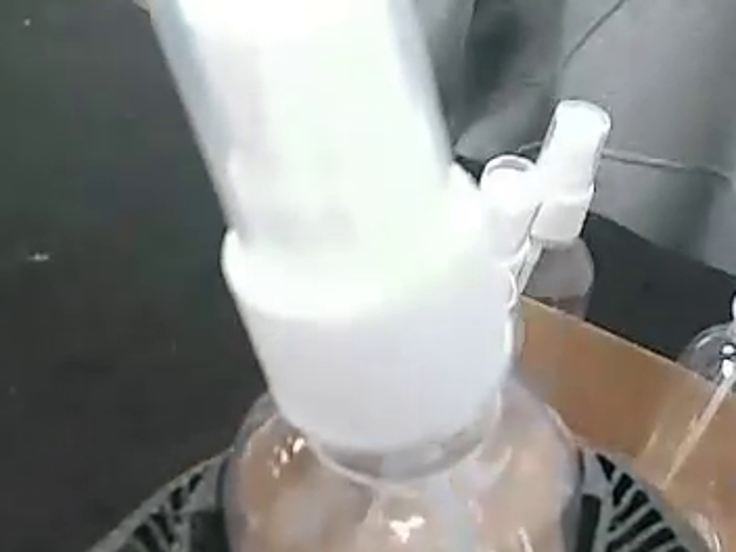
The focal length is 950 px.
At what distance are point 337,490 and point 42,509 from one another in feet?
0.79

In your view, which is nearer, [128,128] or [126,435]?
[126,435]

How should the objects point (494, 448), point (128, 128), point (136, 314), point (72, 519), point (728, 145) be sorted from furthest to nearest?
point (728, 145)
point (128, 128)
point (136, 314)
point (72, 519)
point (494, 448)

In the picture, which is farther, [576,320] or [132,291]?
[132,291]

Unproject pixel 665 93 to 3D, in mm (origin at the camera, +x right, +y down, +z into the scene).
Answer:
(188, -115, 598)

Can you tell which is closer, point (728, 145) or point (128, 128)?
point (128, 128)

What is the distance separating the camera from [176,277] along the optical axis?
418 millimetres

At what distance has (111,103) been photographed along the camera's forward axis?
1.736ft

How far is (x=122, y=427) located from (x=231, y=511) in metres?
0.24

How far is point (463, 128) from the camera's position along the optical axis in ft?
2.26

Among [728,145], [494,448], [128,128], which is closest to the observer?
[494,448]

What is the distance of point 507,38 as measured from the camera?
641 mm

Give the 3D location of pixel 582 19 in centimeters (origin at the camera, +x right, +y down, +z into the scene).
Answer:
(13.7, -16.3, 60.8)

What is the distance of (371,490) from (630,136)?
0.56m

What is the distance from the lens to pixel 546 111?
2.132ft

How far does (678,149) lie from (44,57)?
393mm

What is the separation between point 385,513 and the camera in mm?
106

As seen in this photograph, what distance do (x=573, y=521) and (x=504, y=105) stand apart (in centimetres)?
57.6

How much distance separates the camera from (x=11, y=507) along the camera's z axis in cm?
31.7

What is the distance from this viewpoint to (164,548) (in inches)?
4.27

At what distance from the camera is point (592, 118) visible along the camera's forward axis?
0.913 ft

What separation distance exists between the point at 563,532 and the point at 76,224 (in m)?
0.37

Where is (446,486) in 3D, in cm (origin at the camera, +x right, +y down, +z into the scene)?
(0.9, 2.4, 10.5)
